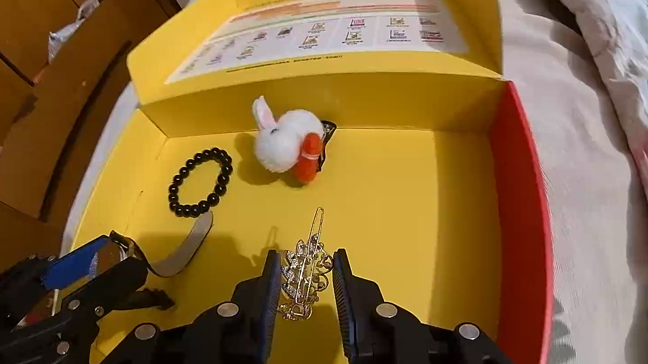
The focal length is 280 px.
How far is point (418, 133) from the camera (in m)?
0.18
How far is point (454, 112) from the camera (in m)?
0.16
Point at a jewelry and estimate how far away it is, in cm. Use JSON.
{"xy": [220, 155], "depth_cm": 22.4}
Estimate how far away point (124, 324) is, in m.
0.18
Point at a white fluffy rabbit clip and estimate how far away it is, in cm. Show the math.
Location: (287, 143)
Edges: (258, 131), (321, 151)
Span in pixels = √((321 − 258)² + (151 − 131)²) = 66 px
True span ≈ 4.1 cm
Distance from the camera = focal length × true span ÷ span in pixels = 280 × 4.1 ÷ 66 = 17.4 cm
